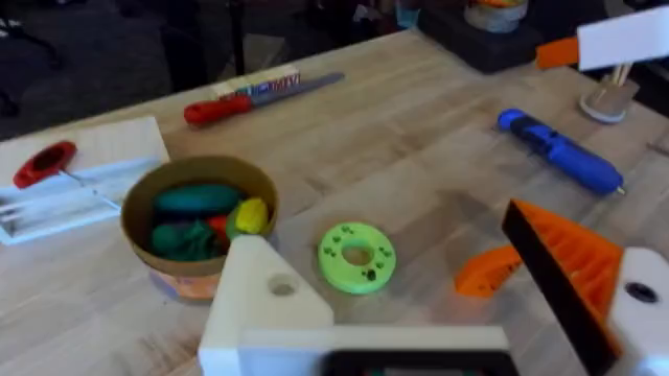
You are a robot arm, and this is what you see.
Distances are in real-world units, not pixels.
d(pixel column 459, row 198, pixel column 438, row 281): 145 millimeters
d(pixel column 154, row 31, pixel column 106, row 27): 301 millimeters
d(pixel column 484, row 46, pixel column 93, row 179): 708 millimeters
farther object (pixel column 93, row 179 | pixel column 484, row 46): pixel column 484, row 46
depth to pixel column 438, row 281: 440 millimeters
